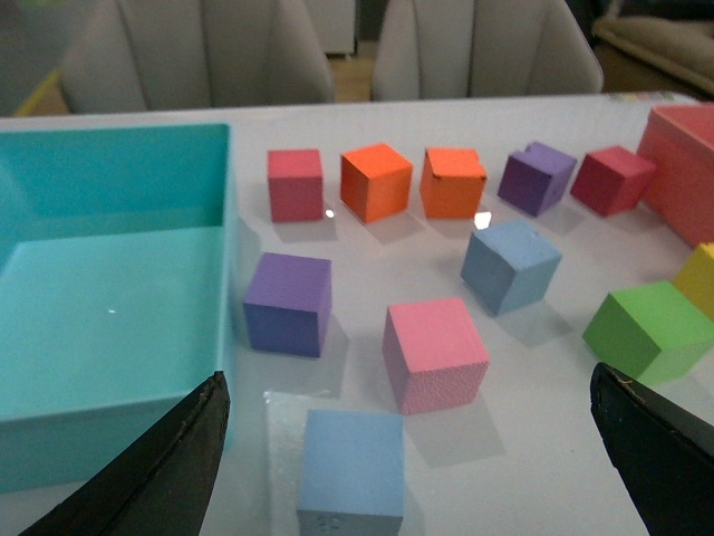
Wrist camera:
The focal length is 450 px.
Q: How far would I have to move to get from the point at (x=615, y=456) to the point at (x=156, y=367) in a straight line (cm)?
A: 34.8 centimetres
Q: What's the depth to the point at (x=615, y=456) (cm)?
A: 9.2 centimetres
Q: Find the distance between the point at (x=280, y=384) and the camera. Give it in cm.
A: 35.6 centimetres
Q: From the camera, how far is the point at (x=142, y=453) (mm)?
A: 74 millimetres
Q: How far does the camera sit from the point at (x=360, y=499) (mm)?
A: 238 millimetres
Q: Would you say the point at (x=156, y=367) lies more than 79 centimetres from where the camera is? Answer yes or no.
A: No
